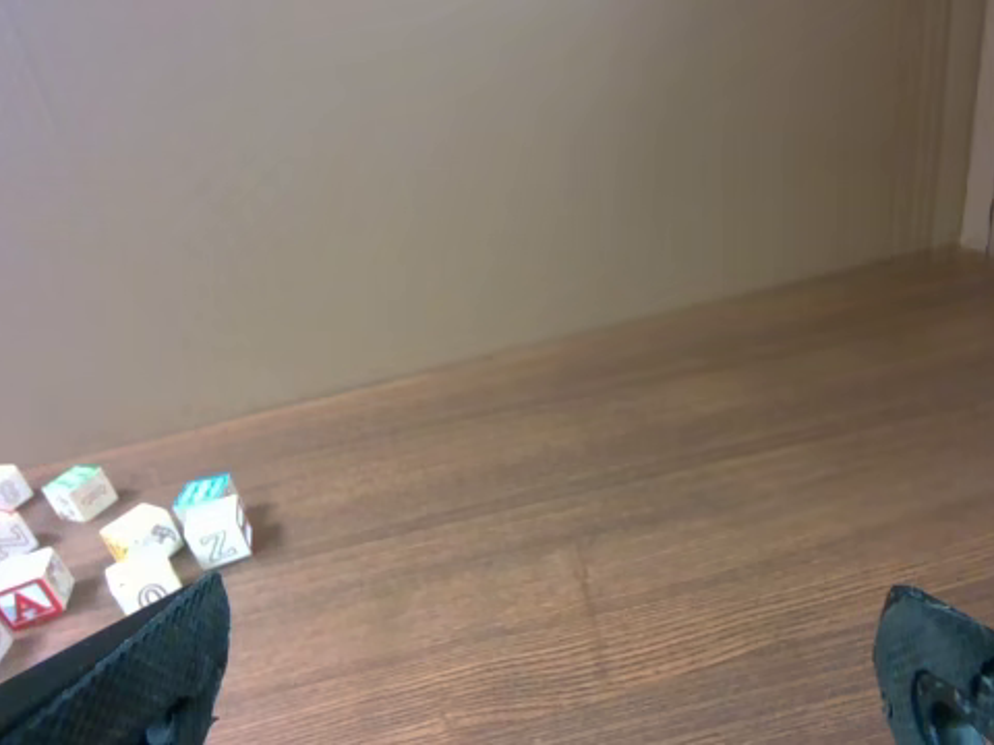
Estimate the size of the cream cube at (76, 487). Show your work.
True size: about 3.6 cm
Endpoints: (67, 473), (94, 514)
Apparent size = sqrt((94 - 67)^2 + (514 - 473)^2) = 49 px
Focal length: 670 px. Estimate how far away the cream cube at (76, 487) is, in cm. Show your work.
Distance = focal length * true size / apparent size = 670 * 3.6 / 49 = 49.2 cm
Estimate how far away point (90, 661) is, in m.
0.07
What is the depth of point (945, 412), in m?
0.44
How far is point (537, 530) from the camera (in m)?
0.40
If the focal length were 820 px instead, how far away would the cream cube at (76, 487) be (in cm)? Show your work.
Distance = focal length * true size / apparent size = 820 * 3.6 / 49 = 60.2 cm
